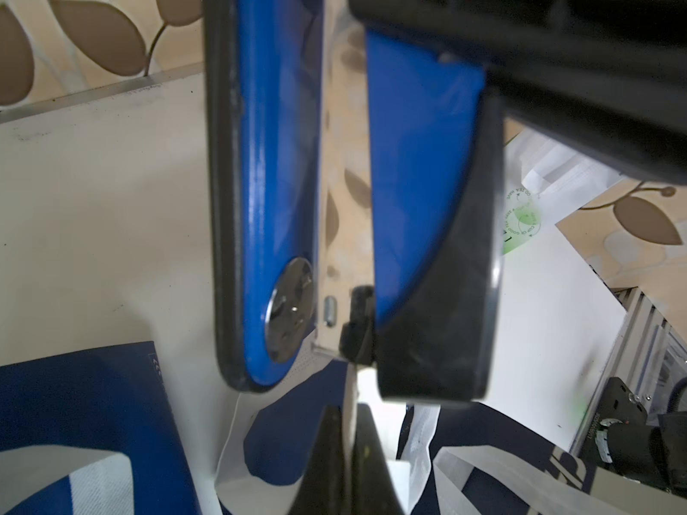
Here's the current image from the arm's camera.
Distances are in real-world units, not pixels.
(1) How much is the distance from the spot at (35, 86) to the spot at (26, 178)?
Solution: 11.1cm
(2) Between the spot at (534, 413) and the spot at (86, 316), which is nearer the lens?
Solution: The spot at (86, 316)
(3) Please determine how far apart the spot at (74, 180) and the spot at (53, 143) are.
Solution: 4.9cm
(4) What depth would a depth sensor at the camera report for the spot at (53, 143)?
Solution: 31.7cm
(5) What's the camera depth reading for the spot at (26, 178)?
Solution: 29.8cm
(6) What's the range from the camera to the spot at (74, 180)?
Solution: 31.0cm
